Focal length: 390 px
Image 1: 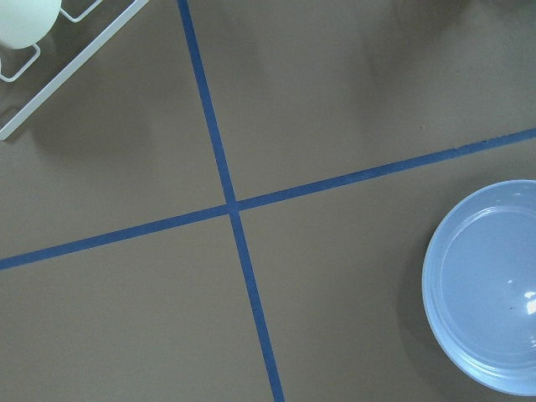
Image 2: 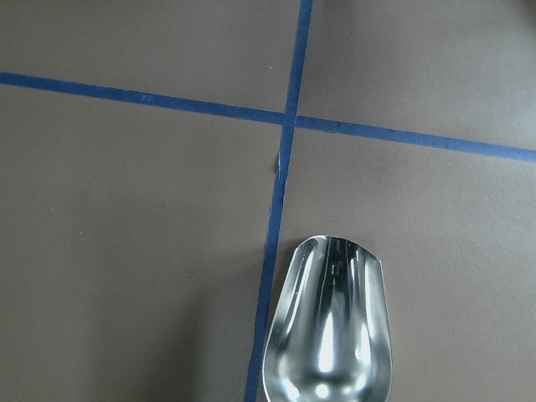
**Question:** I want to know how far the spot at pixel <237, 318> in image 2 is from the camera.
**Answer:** Approx. 0.325 m.

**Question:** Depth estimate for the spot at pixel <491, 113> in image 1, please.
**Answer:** Approx. 0.398 m.

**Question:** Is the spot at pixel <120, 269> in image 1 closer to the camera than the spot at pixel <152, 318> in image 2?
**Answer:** No.

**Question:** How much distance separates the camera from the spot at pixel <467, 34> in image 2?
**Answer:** Approx. 0.337 m.

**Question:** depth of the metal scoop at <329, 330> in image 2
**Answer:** Approx. 0.311 m.

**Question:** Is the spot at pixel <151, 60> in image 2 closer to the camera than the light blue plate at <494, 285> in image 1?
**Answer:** Yes.

